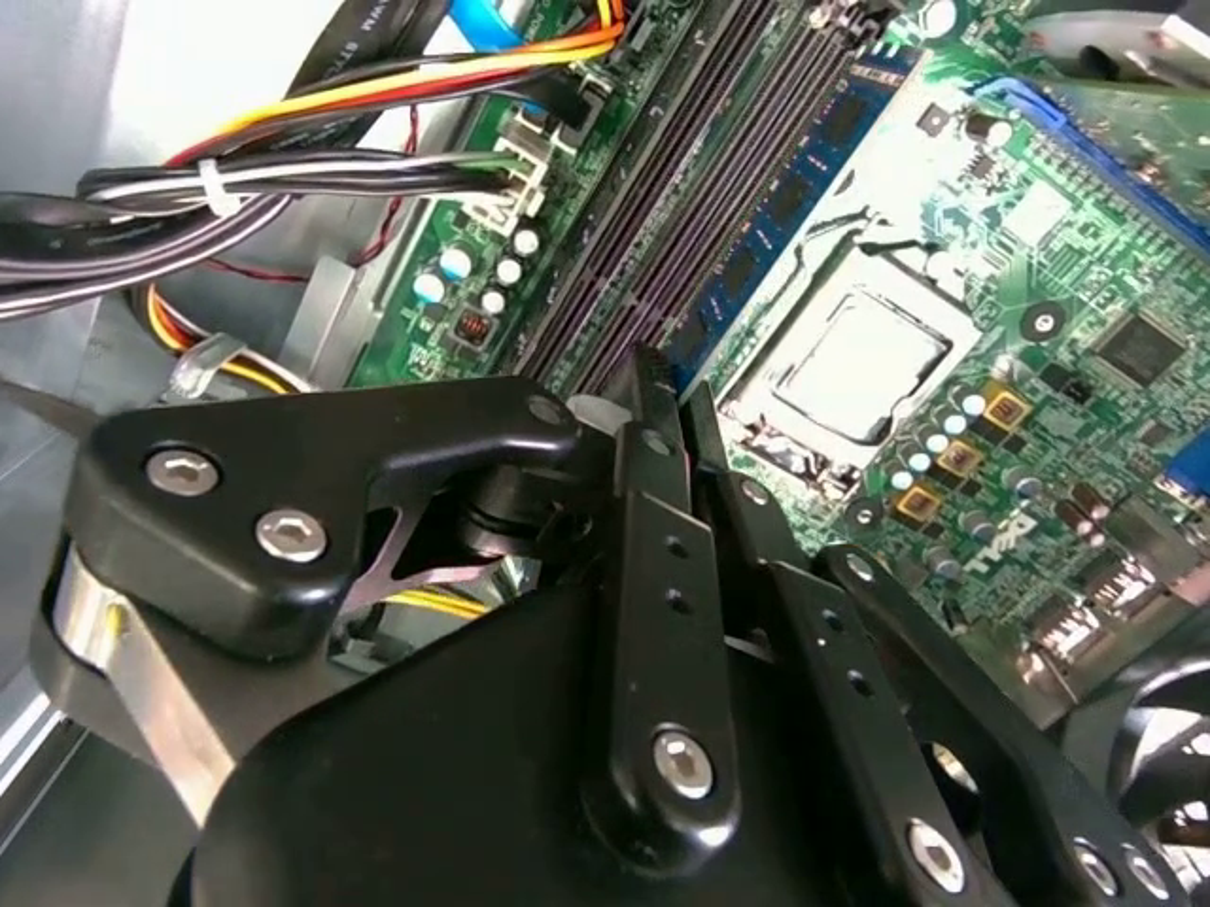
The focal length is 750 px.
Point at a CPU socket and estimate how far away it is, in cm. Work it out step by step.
Position in the image: (872, 339)
Edge pixels: (764, 456), (916, 273)
Span in the image = √((916 - 764)² + (456 - 273)²) = 238 px
Physical span ≈ 6.4 cm
Depth = focal length · physical span / span in the image = 750 · 6.4 / 238 = 20.2 cm
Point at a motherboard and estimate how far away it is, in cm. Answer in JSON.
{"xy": [917, 244], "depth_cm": 19.1}
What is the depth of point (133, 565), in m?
0.070
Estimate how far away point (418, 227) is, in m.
0.190
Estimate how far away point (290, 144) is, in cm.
13.5
